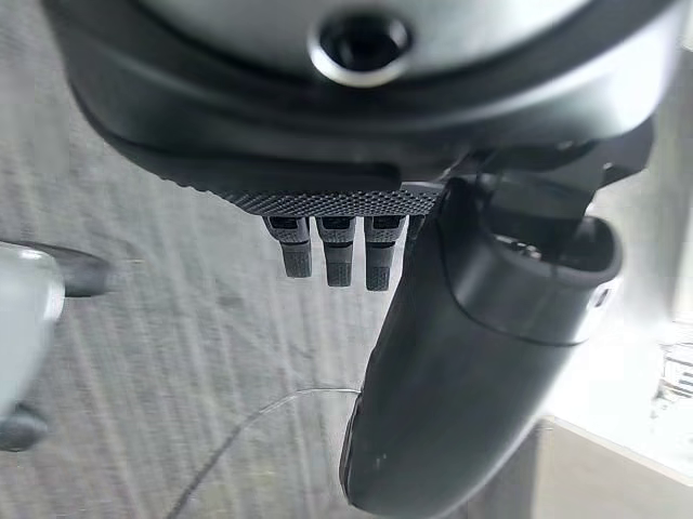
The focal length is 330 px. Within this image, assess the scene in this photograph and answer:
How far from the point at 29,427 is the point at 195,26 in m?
0.700

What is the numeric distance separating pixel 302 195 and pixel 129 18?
0.163 feet

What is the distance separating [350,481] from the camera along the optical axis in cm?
8.5

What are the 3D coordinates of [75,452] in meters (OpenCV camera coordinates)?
(-0.447, 0.280, 0.505)

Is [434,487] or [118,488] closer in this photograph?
[434,487]

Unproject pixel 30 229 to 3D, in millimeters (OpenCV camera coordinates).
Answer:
(-456, -60, 445)

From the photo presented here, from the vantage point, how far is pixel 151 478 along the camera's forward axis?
567 mm

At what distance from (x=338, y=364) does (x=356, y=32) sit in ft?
2.470

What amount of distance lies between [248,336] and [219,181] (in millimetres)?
605

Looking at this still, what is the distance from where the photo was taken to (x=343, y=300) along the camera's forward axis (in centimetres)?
72.7

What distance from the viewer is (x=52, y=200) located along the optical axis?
1.481 feet

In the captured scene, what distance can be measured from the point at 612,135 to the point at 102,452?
2.388 ft

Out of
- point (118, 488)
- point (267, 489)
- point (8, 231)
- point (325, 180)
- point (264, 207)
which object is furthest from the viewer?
point (267, 489)

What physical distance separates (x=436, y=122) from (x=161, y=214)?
22.61 inches

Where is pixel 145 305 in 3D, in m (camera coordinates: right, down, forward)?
(-0.345, 0.051, 0.523)

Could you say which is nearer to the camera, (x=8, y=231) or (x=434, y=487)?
(x=434, y=487)

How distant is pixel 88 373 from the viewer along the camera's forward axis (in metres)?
0.497

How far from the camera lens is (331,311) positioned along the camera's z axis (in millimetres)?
715

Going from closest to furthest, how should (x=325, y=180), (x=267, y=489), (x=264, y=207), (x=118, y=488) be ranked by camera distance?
(x=325, y=180) → (x=264, y=207) → (x=118, y=488) → (x=267, y=489)

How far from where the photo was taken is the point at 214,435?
616 millimetres

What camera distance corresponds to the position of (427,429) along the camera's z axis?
0.226ft

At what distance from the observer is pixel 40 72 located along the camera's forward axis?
42.5cm

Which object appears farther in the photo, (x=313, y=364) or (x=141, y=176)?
(x=313, y=364)
